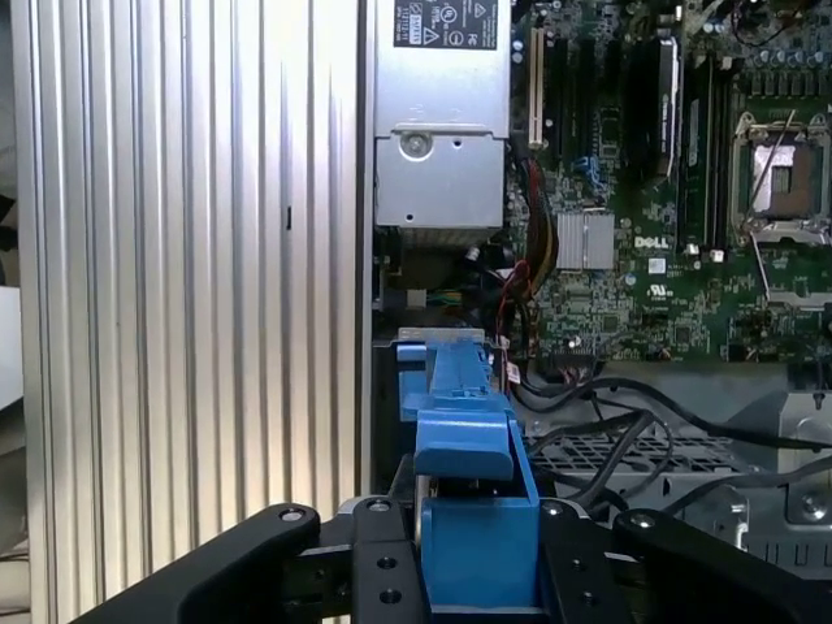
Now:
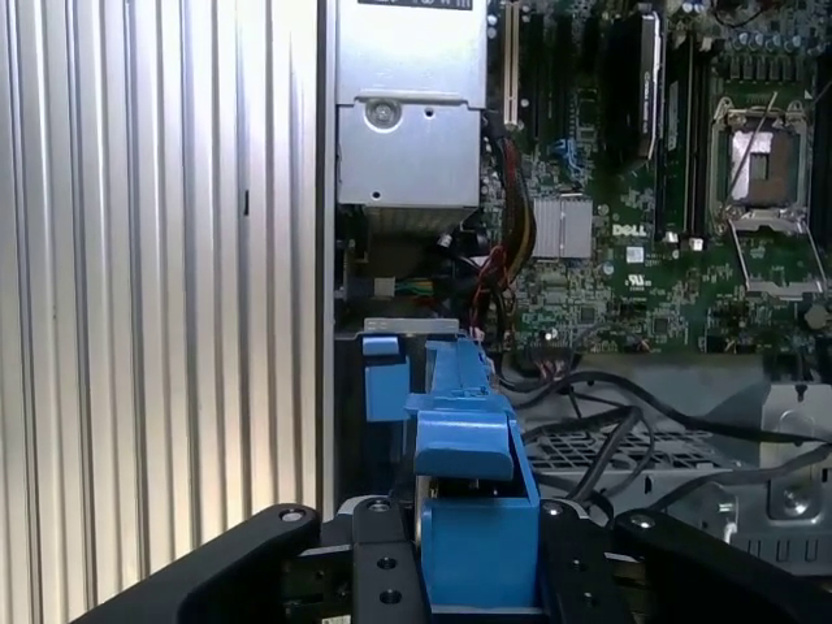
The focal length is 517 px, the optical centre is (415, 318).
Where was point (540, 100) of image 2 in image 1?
[564, 120]
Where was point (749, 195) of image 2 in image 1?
[771, 207]
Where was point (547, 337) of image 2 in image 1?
[571, 345]
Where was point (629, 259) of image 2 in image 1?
[651, 270]
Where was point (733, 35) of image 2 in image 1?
[755, 53]
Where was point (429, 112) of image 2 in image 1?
[457, 142]
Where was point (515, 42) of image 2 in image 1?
[540, 66]
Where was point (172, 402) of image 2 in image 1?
[220, 402]
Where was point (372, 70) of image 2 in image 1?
[406, 106]
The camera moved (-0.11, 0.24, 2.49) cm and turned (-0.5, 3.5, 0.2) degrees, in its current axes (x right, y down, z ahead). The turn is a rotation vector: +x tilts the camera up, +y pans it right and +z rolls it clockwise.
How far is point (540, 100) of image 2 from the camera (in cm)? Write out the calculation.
Match in image 1: (564, 120)
Lens distortion: small
With the camera's turn undone = (564, 120) rotated by (0.5, -3.5, -0.2) degrees = (530, 117)
Shift in y = 117 − 100 = 17 px
Pixels from centre = 117 − 318 = -201 px
Depth = (focal length × move down − pixels from centre × move ahead) / shift = (517 × 0.24 − (-201) × 2.49) / 17 = (124.08 − (-500.49)) / 17 = 624.57 / 17 = 36.7 cm
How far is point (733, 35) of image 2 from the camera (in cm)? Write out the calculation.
Match in image 1: (755, 53)
Lens distortion: small
With the camera's turn undone = (755, 53) rotated by (0.5, -3.5, -0.2) degrees = (712, 56)
Shift in x = 712 − 733 = -21 px
Pixels from centre = 712 − 415 = 297 px
Depth = (focal length × move right − pixels from centre × move ahead) / shift = (517 × (-0.11) − 297 × 2.49) / (-21) = (-56.87 − 739.53) / (-21) = -796.4 / (-21) = 37.9 cm
